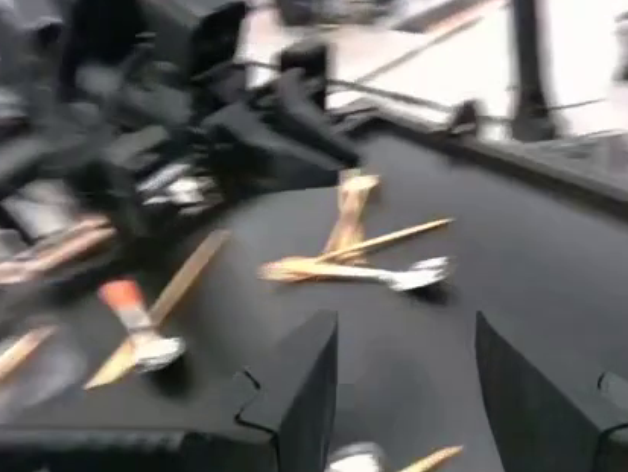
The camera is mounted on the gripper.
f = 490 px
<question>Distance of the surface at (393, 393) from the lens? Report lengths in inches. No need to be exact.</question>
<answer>14 inches</answer>
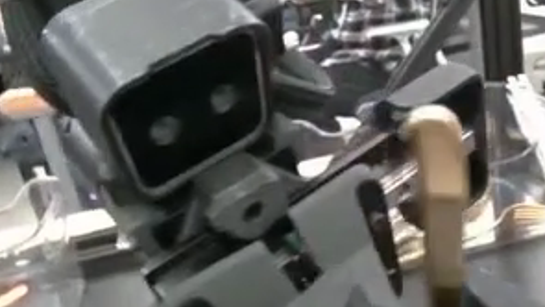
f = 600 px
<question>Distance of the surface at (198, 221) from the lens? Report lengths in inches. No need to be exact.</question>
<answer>7 inches</answer>
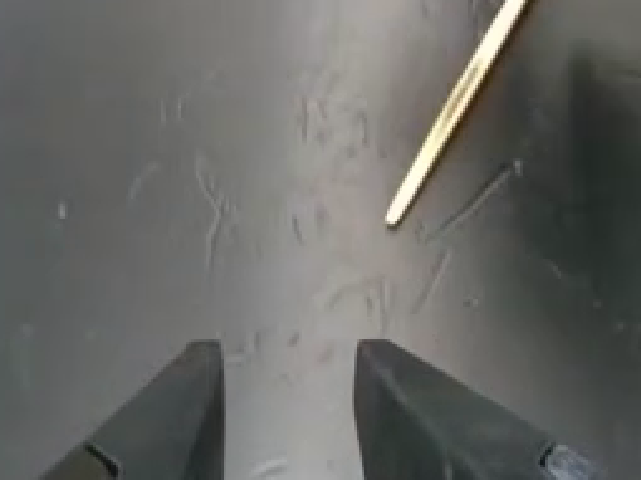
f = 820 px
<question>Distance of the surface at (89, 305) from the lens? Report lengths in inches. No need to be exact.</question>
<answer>10 inches</answer>
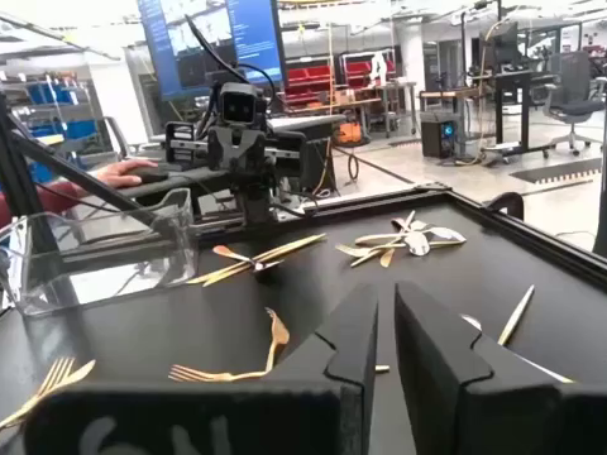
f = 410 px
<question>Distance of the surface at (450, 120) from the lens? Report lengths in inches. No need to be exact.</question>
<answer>183 inches</answer>
